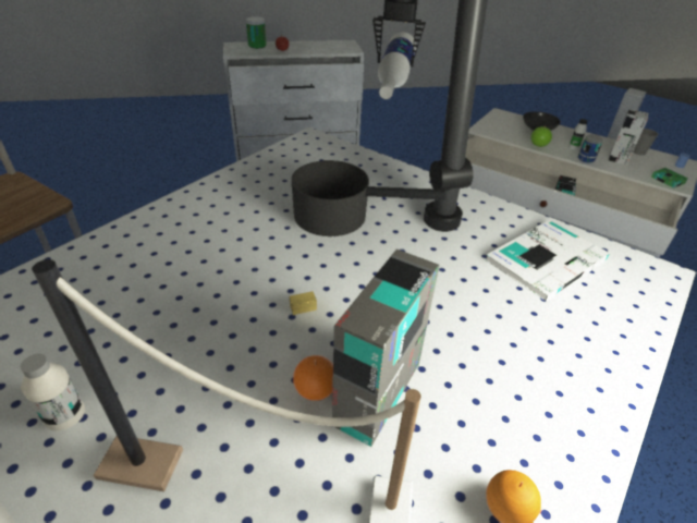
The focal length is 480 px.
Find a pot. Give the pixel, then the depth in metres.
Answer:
[338,186], 1.144 metres

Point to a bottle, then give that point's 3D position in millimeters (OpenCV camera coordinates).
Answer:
(51, 392), at (-388, 171, 626)

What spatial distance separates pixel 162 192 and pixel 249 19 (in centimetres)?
116.7

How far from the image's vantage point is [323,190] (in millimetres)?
1150

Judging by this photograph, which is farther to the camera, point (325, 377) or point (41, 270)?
point (325, 377)

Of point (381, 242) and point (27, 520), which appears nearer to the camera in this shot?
point (27, 520)

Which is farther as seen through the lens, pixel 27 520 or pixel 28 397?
pixel 28 397

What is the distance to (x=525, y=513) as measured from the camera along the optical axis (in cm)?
55.9

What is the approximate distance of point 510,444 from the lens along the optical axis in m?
0.68

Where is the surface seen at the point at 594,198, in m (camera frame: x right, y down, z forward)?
(0.981, -0.250, 1.914)

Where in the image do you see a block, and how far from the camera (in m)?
(303, 303), 0.846 m

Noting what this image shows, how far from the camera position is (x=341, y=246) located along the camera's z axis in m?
1.01

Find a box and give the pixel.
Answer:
(381, 341)

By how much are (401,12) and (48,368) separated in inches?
39.31

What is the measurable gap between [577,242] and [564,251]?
0.166ft

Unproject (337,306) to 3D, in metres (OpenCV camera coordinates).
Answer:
(-0.021, 0.083, 0.877)

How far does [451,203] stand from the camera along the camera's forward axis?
40.79 inches

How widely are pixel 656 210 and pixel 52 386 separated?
2.04m

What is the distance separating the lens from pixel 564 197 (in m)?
1.74

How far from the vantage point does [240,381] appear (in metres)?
0.74

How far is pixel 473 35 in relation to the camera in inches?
33.33
